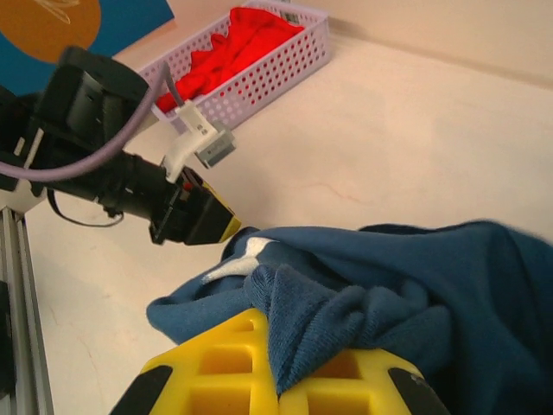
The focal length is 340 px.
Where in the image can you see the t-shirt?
[415,284]

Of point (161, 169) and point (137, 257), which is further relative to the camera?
point (137, 257)

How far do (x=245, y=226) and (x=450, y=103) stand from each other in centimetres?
32.9

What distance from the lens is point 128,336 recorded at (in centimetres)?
39.8

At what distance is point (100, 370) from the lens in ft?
1.252

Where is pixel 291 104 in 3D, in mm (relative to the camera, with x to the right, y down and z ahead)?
(29, -178, 586)

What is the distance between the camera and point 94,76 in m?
0.244

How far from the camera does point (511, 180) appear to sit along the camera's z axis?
0.368 meters

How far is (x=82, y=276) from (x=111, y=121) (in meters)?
0.319

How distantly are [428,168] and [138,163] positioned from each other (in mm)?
329

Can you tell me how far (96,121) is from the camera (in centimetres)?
25.8

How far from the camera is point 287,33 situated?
0.614 m

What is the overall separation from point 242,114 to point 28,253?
43.6 cm

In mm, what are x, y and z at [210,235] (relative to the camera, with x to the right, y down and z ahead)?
(-68, 30, 359)

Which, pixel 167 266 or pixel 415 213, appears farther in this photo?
pixel 167 266

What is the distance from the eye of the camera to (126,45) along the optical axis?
647 mm

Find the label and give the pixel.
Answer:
[233,266]

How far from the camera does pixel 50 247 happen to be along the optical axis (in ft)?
1.807
